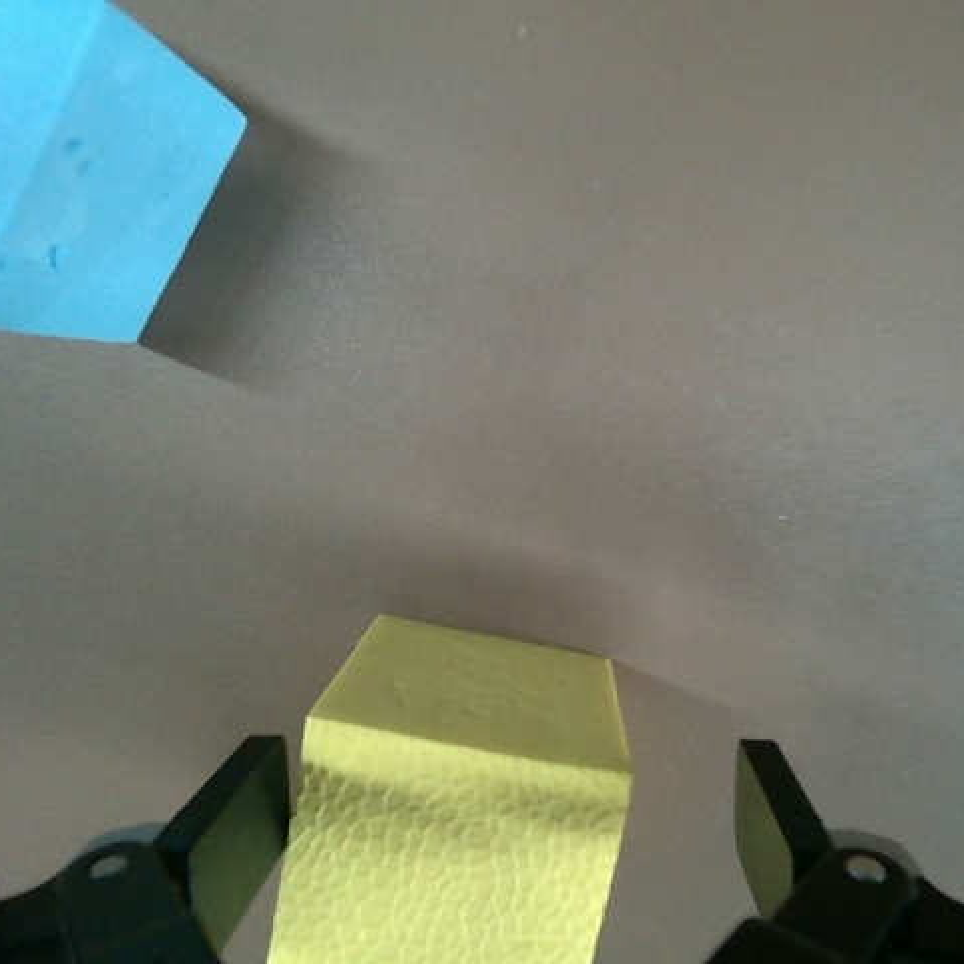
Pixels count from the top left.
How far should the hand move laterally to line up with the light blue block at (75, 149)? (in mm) Left: 74 millimetres.
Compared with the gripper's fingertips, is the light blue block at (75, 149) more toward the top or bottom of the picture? Top.
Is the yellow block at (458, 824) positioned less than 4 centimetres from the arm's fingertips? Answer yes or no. Yes.
